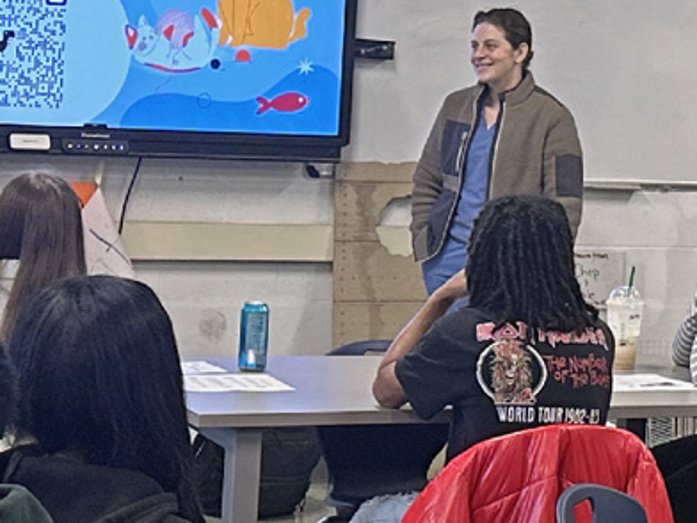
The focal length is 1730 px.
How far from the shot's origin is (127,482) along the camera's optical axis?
186cm

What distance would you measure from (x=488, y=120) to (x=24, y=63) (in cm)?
151

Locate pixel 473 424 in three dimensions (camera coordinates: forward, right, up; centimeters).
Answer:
(335, 24, -31)

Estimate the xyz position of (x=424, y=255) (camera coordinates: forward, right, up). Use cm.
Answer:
(527, 23, 2)

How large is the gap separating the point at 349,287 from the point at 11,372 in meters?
4.34

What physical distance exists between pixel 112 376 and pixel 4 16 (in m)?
3.79

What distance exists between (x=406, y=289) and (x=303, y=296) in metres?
0.36

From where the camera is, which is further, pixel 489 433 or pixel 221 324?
pixel 221 324

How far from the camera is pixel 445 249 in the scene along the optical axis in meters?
5.21

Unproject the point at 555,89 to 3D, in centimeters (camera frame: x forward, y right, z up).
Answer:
(617, 74, 61)

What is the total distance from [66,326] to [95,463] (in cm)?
15

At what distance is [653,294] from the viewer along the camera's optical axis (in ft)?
21.0

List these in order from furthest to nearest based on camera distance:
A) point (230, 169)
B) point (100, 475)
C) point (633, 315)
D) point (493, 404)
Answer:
point (230, 169) > point (633, 315) > point (493, 404) > point (100, 475)

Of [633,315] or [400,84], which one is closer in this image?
[633,315]

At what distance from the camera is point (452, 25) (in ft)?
19.7

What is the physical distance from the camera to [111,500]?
185cm

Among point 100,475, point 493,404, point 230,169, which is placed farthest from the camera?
point 230,169

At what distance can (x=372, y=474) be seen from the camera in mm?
4279

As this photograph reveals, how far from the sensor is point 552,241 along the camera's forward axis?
131 inches

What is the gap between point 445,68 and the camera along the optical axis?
6.03 m

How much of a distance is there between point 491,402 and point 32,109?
265 cm

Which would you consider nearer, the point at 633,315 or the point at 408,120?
the point at 633,315

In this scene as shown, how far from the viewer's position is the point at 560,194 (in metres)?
5.03
